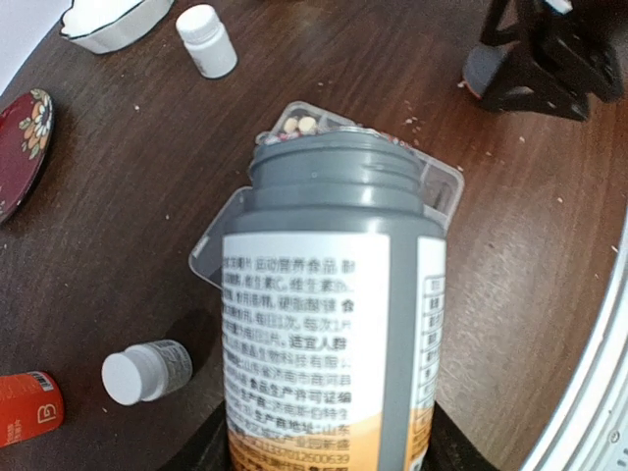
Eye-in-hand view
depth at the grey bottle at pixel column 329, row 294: 5.3 cm.
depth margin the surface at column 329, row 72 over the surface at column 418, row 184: 16.5 cm.
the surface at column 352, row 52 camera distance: 23.6 cm.
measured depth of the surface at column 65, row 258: 22.0 cm.
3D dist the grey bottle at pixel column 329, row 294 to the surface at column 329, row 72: 23.1 cm.
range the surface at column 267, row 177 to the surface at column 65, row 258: 25.8 cm.
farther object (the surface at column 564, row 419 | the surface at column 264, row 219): The surface at column 564, row 419.
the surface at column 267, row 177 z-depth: 6.6 cm.
